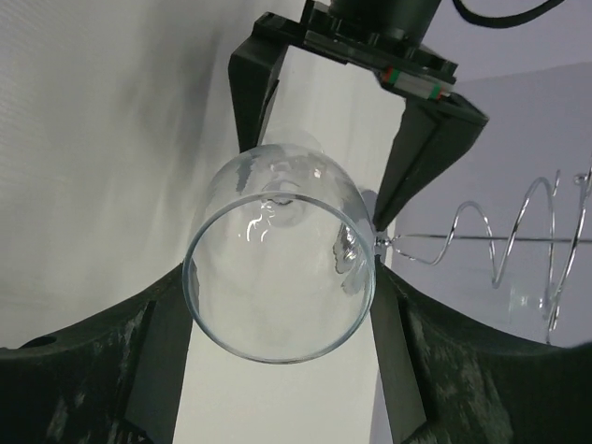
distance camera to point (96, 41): 19.5 centimetres
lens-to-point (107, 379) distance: 7.5 centimetres
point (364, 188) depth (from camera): 54.0 centimetres
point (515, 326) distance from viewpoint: 56.0 centimetres
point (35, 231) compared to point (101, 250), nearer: point (35, 231)
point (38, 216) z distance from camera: 17.4 centimetres
